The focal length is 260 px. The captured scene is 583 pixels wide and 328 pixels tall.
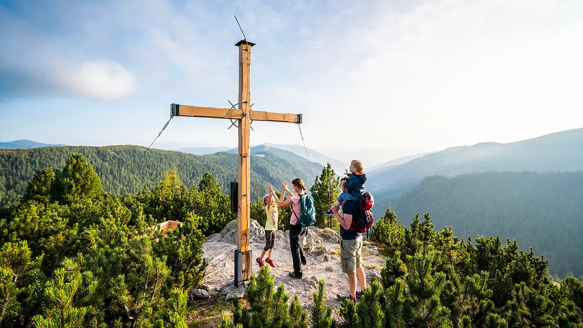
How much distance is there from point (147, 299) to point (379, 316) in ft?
8.93

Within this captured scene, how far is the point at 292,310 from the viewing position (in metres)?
2.73

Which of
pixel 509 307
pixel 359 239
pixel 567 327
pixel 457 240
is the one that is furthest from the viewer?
pixel 457 240

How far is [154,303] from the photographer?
10.4 feet

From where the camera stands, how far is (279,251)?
7844 millimetres

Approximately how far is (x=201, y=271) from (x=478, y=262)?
6329 millimetres

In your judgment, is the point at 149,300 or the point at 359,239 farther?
the point at 359,239

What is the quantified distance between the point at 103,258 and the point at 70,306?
954 millimetres

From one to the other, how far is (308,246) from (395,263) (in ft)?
14.7

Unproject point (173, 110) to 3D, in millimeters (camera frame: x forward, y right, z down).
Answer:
(4363, -1977, -903)

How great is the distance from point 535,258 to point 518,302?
2.60 m

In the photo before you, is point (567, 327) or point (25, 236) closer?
point (567, 327)

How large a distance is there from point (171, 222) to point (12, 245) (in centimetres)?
562

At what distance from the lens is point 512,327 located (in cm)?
265

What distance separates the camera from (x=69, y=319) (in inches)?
89.7

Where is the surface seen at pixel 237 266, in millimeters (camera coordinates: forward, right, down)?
(4926, -1028, 1940)

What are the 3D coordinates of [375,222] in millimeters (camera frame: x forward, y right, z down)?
(10531, 3393, 2382)

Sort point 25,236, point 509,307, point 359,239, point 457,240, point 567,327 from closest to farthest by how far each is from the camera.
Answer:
point 567,327 → point 509,307 → point 359,239 → point 25,236 → point 457,240

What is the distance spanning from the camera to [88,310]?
259 centimetres

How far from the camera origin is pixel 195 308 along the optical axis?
444cm

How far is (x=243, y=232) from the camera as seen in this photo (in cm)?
502

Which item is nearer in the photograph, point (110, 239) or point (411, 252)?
point (110, 239)

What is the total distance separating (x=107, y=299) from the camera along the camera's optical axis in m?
3.30
